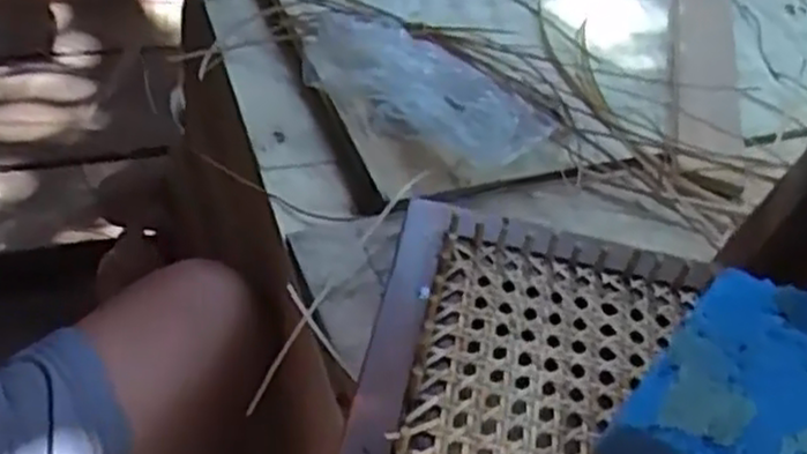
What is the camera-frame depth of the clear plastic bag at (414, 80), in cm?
59.7
